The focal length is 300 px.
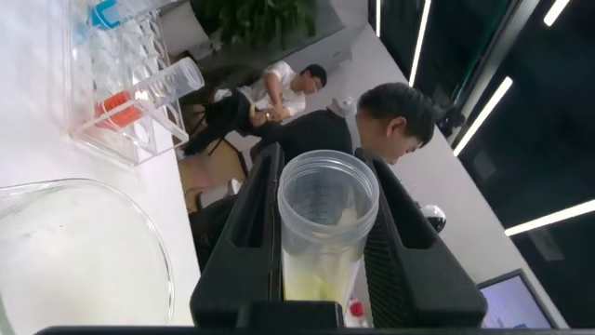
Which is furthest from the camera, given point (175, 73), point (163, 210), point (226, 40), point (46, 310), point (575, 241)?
point (575, 241)

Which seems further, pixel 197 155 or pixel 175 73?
pixel 197 155

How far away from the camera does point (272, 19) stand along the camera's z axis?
8.908 ft

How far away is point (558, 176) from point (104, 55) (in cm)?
467.9

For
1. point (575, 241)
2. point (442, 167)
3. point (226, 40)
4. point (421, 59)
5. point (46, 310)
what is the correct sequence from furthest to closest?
point (421, 59)
point (575, 241)
point (442, 167)
point (226, 40)
point (46, 310)

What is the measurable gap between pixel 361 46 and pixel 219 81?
2339 mm

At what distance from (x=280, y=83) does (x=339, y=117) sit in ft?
5.105

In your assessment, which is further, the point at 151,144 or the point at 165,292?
the point at 151,144

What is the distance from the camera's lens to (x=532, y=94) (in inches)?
139.31

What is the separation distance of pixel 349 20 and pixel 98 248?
4.193 metres

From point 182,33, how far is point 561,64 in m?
3.874

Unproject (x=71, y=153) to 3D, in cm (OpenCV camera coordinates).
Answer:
(-19.3, -1.5, 25.8)

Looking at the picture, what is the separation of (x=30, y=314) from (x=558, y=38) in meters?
4.399

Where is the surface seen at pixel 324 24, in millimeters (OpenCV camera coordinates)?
(312, -1533, 3157)

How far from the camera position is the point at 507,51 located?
11.506 ft

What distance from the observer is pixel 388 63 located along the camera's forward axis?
375.7cm

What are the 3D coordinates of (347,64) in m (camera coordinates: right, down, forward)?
(0.645, -1.313, 3.733)

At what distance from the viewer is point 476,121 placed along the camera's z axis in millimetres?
4219

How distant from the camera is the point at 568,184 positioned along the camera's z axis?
350.6cm

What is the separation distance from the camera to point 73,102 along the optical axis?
0.936 ft

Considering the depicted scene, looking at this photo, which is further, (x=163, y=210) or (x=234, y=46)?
(x=234, y=46)

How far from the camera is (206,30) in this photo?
2798mm

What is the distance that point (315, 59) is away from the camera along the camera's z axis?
3.305m
